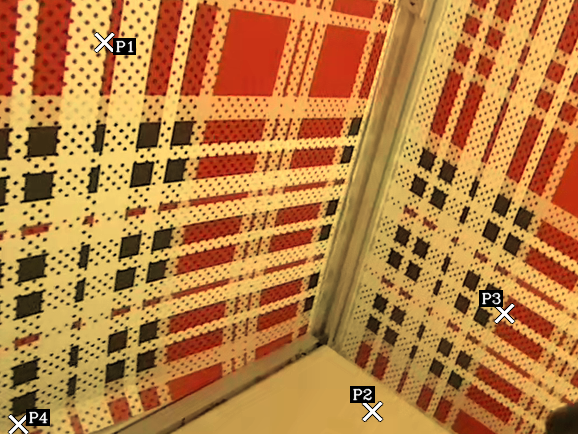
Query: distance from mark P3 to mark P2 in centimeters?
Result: approx. 19.9 centimeters
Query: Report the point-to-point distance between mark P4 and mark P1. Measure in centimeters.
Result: approx. 33.0 centimeters
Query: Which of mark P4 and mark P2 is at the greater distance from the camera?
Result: mark P2
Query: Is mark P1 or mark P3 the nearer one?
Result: mark P1
